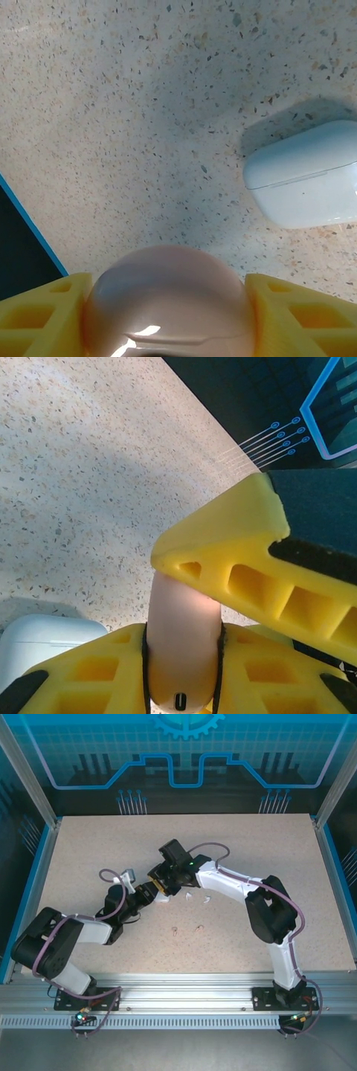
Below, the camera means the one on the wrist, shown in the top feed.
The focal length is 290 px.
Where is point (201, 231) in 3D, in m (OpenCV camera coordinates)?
(0.017, 0.039, 0.217)

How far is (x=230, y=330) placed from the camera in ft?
0.240

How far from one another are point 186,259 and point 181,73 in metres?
0.116

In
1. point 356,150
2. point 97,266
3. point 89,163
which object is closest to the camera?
point 356,150

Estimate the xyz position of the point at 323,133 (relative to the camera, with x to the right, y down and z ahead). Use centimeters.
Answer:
(5.7, -1.8, 11.7)

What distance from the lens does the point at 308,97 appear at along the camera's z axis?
130 mm

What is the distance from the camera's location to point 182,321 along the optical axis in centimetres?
7.2

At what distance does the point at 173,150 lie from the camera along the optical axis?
0.642ft

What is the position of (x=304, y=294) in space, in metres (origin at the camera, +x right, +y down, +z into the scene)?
(0.032, 0.030, 0.075)

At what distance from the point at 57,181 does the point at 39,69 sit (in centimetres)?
13.4

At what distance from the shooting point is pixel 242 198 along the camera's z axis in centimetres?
17.9

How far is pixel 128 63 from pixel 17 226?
46.6 centimetres

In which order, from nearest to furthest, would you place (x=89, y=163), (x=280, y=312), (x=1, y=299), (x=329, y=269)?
(x=280, y=312) < (x=329, y=269) < (x=89, y=163) < (x=1, y=299)

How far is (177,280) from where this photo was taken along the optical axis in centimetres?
7.5

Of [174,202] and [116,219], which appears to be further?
[116,219]

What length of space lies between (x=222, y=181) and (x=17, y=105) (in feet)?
0.817

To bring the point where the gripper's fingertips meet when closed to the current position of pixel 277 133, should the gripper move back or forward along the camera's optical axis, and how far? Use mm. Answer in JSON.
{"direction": "forward", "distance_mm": 54}

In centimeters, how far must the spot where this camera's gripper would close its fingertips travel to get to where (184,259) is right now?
1.9

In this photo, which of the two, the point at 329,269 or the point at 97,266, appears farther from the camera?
the point at 97,266

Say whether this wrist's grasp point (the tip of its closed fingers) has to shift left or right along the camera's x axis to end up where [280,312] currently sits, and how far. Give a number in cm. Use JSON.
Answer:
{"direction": "right", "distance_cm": 2.6}

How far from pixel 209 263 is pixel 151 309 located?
20 mm

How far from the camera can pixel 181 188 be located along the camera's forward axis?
0.208 meters

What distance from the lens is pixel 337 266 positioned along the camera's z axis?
0.523 ft

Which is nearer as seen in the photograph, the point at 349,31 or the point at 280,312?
the point at 280,312

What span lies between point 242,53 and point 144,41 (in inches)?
2.43

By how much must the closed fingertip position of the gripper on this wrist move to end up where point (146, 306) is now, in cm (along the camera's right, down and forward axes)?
(-0.6, -0.3, -2.0)

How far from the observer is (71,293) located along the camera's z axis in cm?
7.5
